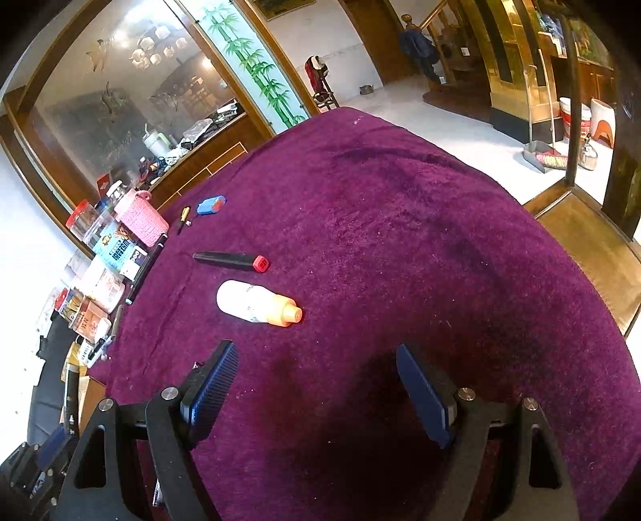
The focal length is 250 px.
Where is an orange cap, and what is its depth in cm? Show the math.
Pixel: (283, 311)
Edges: (270, 307), (301, 318)
Span in the image = √((301 − 270)² + (318 − 307)²) = 33 px
True span ≈ 2.1 cm
Depth = focal length × true span ÷ span in the image = 250 × 2.1 ÷ 33 = 15.9 cm
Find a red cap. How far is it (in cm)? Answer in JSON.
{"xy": [261, 263], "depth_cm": 21.4}
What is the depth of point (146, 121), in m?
0.916
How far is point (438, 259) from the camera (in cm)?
14.1
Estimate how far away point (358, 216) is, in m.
0.206
